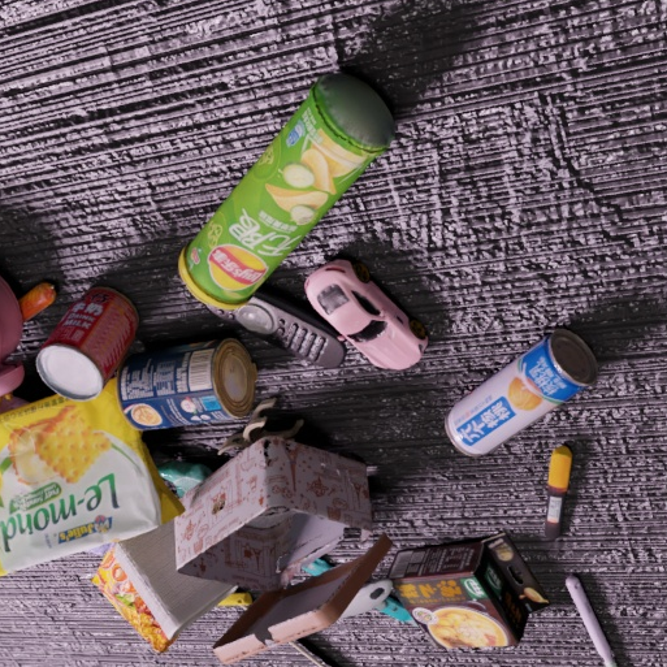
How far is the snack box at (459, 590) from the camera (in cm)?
121.3
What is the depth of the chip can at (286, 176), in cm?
93.2
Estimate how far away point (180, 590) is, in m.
1.221
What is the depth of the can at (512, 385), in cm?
100.7
